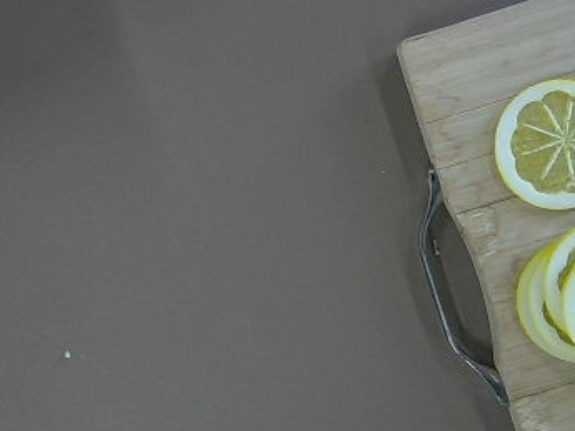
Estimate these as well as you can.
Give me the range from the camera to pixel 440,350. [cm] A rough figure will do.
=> It's 37 cm away.
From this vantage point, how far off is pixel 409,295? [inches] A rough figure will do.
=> Its depth is about 15 in.
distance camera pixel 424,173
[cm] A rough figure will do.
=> Looks like 37 cm.
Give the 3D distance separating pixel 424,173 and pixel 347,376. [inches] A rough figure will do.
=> Roughly 4 in.
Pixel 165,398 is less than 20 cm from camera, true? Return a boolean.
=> false
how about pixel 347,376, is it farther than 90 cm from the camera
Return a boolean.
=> false
